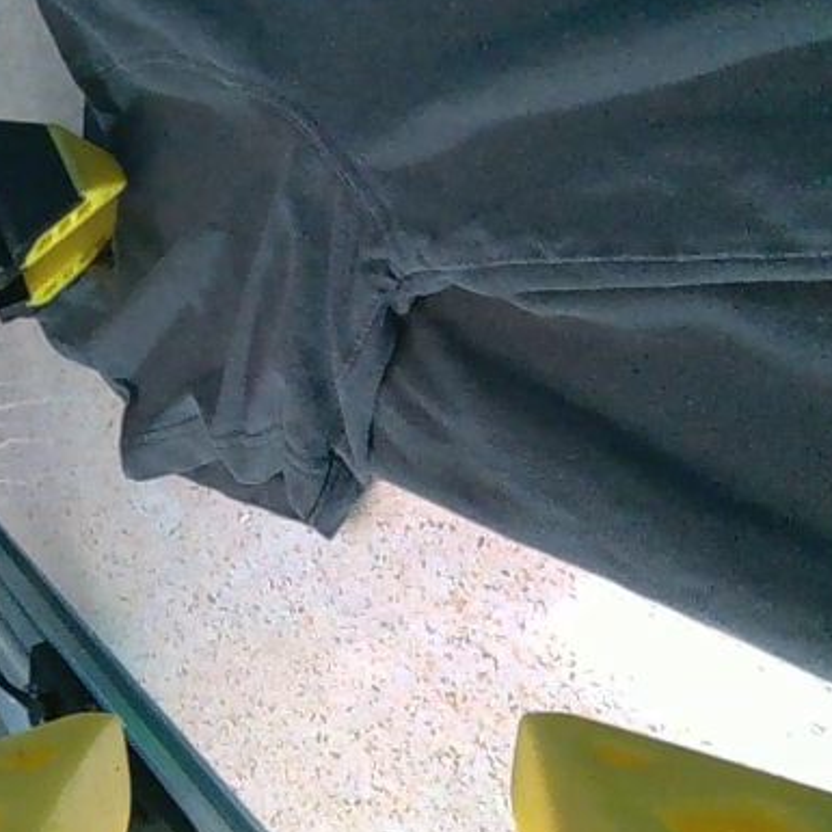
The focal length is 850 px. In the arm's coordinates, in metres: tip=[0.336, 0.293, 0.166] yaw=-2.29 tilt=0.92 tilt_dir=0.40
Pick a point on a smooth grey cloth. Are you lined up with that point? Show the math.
Smooth grey cloth: at (578, 225)
Going straight down, the gripper lands at: (824, 539)
Gap right in the image ~ -0.057 m
Gap up in the image ~ 0.075 m
Image right, in the arm's axes = (cos(yaw), sin(yaw)) = (cos(-2.29), sin(-2.29)) = (-0.659, -0.752)
Image up, in the arm's axes = (-sin(yaw), cos(yaw)) = (0.752, -0.659)
Move = gap right * image right + gap up * image up = -0.057 * (-0.659, -0.752) + 0.075 * (0.752, -0.659) = (0.094, -0.007) m
Target = tip + move = (0.336, 0.293) + (0.094, -0.007) = (0.430, 0.286) m
Length of the move = sqrt(0.094**2 + (-0.007)**2) = 0.094 m
Lined up (within 0.02 m)? 0.094 >= 0.02, so no
